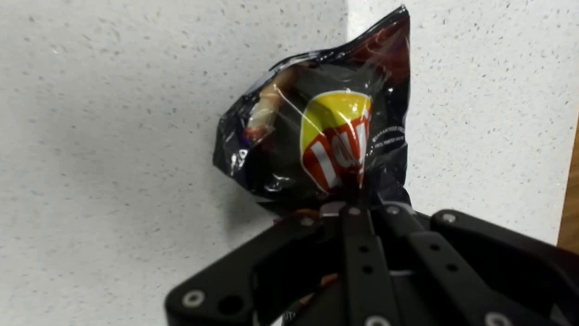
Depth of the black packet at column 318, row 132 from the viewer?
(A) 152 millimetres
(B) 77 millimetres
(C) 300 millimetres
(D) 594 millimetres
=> (A) 152 millimetres
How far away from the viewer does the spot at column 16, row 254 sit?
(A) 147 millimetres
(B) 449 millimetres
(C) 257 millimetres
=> (C) 257 millimetres
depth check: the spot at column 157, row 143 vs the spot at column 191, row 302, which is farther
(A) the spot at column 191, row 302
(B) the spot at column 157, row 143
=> (B) the spot at column 157, row 143
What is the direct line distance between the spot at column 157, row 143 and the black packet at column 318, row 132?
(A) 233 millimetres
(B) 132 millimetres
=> (B) 132 millimetres
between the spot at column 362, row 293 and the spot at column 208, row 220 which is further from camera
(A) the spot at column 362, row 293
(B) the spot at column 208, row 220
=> (B) the spot at column 208, row 220
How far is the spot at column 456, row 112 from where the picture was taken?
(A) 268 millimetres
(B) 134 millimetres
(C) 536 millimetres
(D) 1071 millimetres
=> (A) 268 millimetres
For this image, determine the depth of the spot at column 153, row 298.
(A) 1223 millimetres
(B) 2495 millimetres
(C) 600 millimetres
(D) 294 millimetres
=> (D) 294 millimetres
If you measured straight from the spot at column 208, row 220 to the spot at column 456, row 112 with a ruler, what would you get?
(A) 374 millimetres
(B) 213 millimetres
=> (B) 213 millimetres
